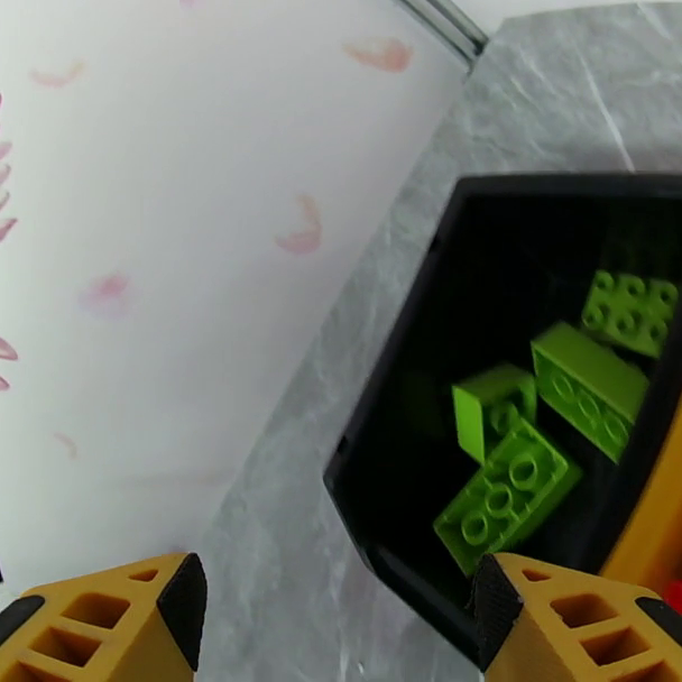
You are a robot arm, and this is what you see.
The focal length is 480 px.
To close up the space between the gripper and the black bin @ [396, 337], which way should the gripper move sideways?
right
Moving 20 centimeters along the pointing direction, do the gripper's fingertips undershoot the black bin @ [396, 337]? (yes/no)
no
